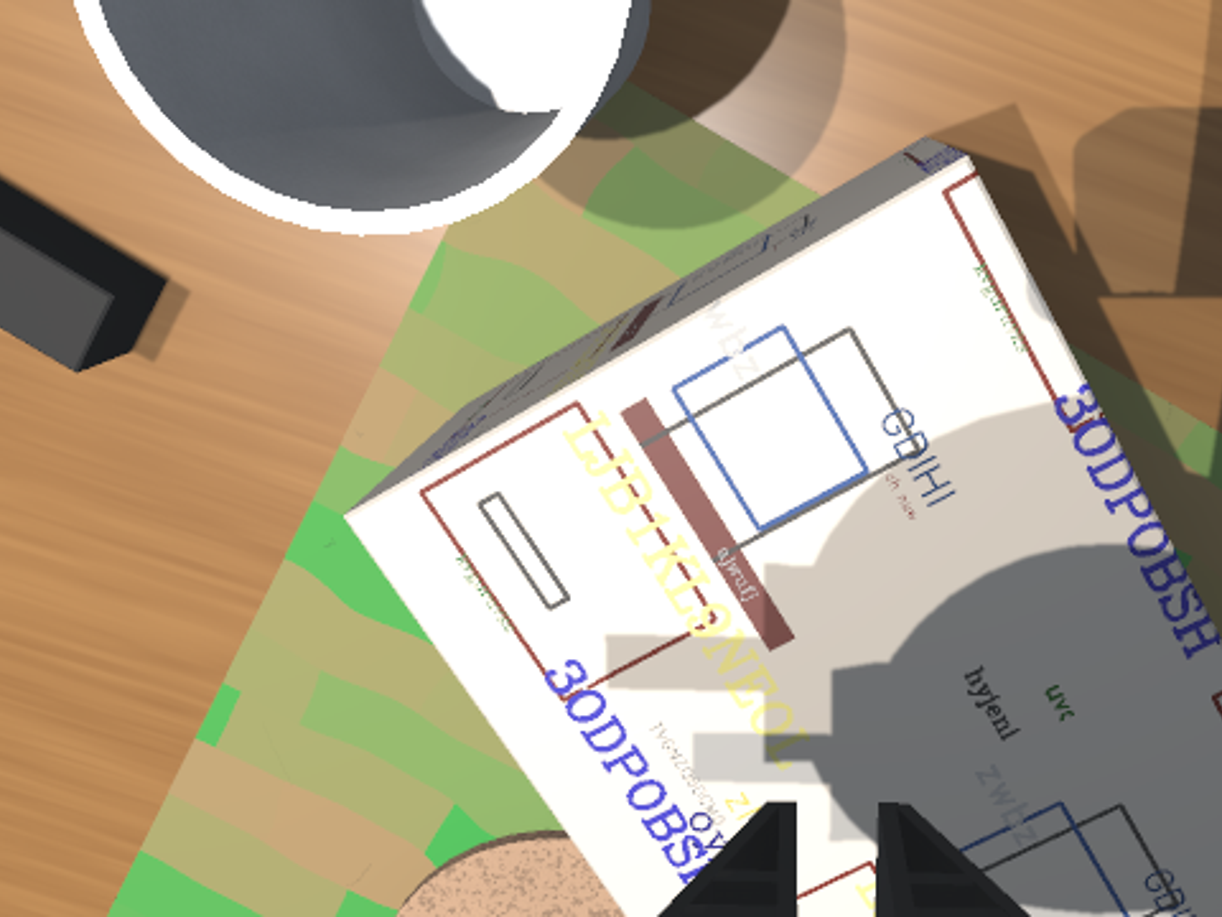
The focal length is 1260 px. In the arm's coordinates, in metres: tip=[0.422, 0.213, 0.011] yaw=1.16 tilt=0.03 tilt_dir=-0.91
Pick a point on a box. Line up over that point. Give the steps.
Box: pixel (846, 584)
Where the gripper would land: (830, 669)
Gap right in the image ~ 0.002 m
Gap up in the image ~ 0.015 m
Image right, in the arm's axes = (cos(yaw), sin(yaw)) = (cos(1.16), sin(1.16)) = (0.399, 0.917)
Image up, in the arm's axes = (-sin(yaw), cos(yaw)) = (-0.917, 0.399)
Move = gap right * image right + gap up * image up = 0.002 * (0.399, 0.917) + 0.015 * (-0.917, 0.399) = (-0.013, 0.008) m
New position = tip + move = (0.422, 0.213) + (-0.013, 0.008) = (0.409, 0.221) m
Length of the move = sqrt((-0.013)**2 + 0.008**2) = 0.015 m
Lined up before moving (within 0.02 m)? 0.015 < 0.02, so yes
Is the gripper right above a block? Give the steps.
Block: pixel (52, 278)
Where the gripper would land: (830, 669)
Gap right in the image ~ -0.155 m
Gap up in the image ~ 0.055 m
Image right, in the arm's axes = (cos(yaw), sin(yaw)) = (cos(1.16), sin(1.16)) = (0.399, 0.917)
Image up, in the arm's axes = (-sin(yaw), cos(yaw)) = (-0.917, 0.399)
Move = gap right * image right + gap up * image up = -0.155 * (0.399, 0.917) + 0.055 * (-0.917, 0.399) = (-0.112, -0.120) m
New position = tip + move = (0.422, 0.213) + (-0.112, -0.120) = (0.310, 0.093) m
Length of the move = sqrt((-0.112)**2 + (-0.120)**2) = 0.164 m
Lined up (within 0.02 m)? 0.164 >= 0.02, so no
